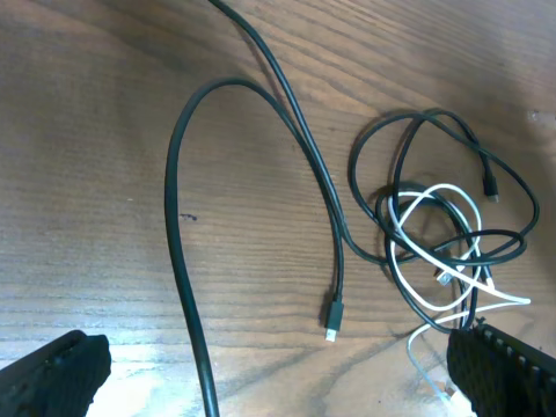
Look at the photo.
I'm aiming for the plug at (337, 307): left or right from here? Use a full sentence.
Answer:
To line up with the plug at (337, 307), the gripper must shift right.
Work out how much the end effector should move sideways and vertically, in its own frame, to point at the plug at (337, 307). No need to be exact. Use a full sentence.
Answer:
To line the gripper up with the plug at (337, 307) in its own frame, it should move 4 centimeters to the right and 11 centimeters down.
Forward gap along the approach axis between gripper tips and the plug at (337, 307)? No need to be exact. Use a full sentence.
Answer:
Measured along the approach axis, the fingertips are short of the plug at (337, 307) by 15 centimeters.
